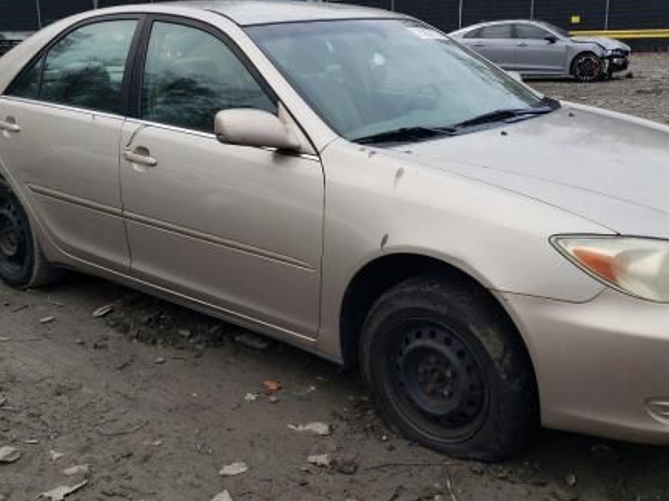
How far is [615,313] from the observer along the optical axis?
2.42 meters

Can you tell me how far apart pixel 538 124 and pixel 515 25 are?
15.4 m

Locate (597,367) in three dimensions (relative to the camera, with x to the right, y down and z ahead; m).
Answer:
(0.81, 0.36, 2.46)

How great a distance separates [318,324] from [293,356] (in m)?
0.69

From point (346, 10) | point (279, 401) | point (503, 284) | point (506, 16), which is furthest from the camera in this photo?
point (506, 16)

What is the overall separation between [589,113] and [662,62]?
833 inches

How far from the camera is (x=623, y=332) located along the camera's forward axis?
2.40 m

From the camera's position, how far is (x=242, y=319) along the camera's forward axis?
139 inches

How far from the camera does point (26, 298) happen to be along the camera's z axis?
15.5 feet

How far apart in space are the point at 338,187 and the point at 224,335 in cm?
141

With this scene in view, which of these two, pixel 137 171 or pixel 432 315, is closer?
pixel 432 315

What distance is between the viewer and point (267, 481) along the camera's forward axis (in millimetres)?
2889

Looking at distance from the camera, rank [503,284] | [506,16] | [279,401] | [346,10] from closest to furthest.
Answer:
[503,284], [279,401], [346,10], [506,16]

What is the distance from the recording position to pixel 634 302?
2410 mm

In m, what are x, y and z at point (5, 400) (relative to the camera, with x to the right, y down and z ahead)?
(-1.41, 0.64, 3.55)

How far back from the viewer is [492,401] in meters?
2.73

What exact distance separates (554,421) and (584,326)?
372 mm

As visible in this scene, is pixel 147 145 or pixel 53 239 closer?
pixel 147 145

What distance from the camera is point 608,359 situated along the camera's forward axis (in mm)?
2435

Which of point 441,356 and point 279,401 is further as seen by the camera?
point 279,401

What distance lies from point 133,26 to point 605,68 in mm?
15238

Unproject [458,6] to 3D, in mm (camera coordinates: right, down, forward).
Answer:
(4503, -8835, 28881)

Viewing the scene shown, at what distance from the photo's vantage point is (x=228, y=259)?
136 inches
